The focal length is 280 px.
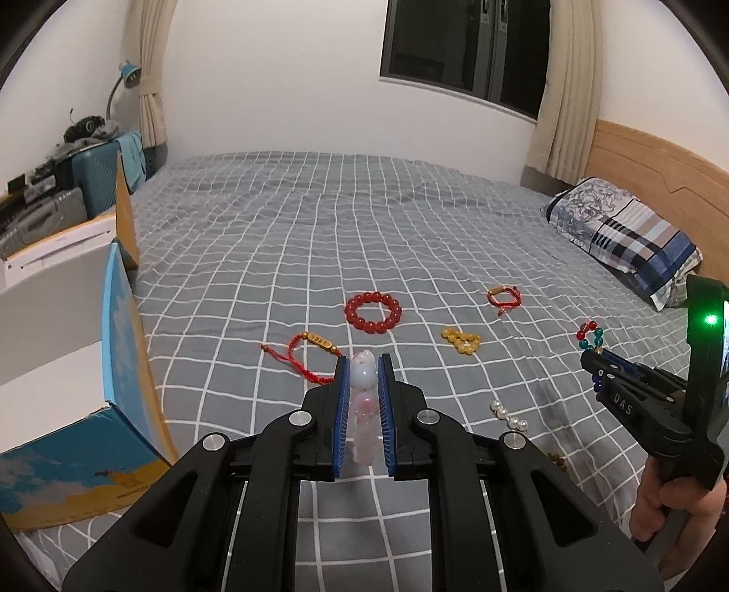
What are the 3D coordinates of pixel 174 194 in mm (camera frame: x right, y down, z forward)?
(-625, -350, 733)

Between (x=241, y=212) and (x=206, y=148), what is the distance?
0.673 meters

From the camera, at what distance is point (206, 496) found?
43mm

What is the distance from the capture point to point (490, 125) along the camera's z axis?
1.013 metres

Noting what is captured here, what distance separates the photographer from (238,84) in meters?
0.827

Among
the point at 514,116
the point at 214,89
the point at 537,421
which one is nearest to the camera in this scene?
the point at 537,421

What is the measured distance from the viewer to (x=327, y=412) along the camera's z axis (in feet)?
0.271

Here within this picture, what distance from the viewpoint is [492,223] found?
796 mm

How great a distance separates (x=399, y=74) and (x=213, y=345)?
4.005ft

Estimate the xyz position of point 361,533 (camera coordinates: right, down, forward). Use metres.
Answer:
(0.000, 0.168, 0.150)

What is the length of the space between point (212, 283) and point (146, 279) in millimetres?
130

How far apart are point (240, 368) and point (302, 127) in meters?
1.075

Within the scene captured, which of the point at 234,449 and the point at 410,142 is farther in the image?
the point at 410,142

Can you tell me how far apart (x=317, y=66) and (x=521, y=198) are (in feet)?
3.347

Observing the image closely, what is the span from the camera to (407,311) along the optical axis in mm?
370

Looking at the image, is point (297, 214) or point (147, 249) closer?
point (147, 249)

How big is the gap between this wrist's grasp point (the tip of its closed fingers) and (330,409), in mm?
47

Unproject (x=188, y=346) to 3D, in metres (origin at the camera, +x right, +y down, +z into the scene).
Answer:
(-0.192, 0.052, 0.265)

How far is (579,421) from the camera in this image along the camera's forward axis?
9.27 inches

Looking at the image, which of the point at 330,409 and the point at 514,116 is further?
the point at 514,116

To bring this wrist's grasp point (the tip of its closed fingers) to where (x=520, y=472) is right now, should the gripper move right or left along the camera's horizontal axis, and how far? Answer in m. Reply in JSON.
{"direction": "right", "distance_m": 0.038}

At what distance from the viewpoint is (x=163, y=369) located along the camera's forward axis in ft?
0.765

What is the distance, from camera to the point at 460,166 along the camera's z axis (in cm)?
113.4

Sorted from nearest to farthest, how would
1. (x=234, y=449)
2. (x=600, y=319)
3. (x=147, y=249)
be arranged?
(x=234, y=449), (x=600, y=319), (x=147, y=249)

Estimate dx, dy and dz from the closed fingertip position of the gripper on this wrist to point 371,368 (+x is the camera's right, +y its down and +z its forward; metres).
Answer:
(0.004, -0.004, -0.008)

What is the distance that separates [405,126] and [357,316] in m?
1.024

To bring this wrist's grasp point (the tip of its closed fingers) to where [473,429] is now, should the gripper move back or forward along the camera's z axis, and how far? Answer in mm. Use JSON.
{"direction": "forward", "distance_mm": 100}
